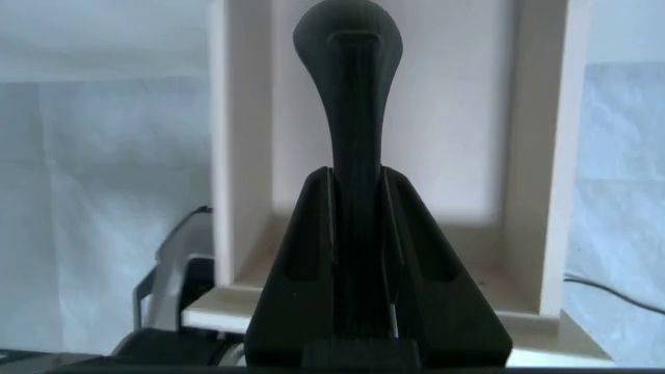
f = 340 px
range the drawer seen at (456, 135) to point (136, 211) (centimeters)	97.7
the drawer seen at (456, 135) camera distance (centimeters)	46.4
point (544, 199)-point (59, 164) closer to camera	point (544, 199)
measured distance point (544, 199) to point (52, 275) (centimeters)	144.5
